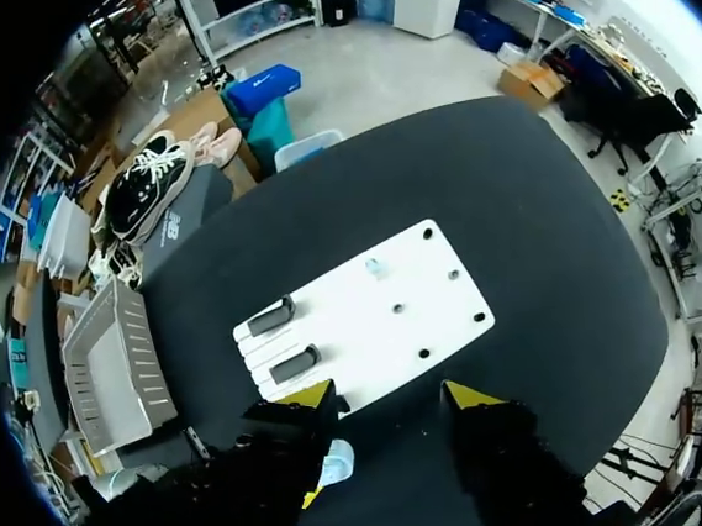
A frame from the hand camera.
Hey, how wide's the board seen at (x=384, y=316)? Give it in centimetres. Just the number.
16.0
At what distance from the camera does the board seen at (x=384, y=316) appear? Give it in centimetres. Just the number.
30.1
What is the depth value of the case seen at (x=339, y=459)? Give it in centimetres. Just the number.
14.4
